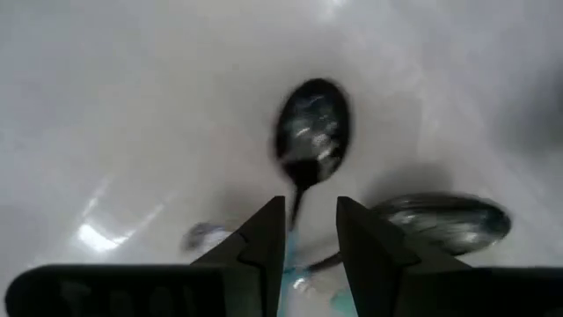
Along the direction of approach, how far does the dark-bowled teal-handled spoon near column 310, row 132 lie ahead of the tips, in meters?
About 0.020m.
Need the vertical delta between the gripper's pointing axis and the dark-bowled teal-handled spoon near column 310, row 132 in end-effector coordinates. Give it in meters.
Up by 0.024m.
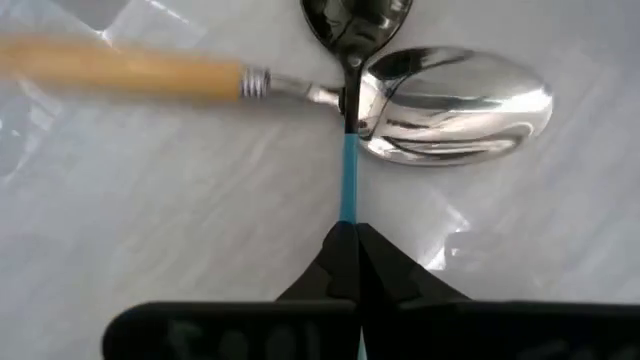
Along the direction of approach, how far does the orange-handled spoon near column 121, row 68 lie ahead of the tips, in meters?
About 0.020m.
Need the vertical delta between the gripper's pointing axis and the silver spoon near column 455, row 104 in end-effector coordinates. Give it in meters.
Up by 0.042m.
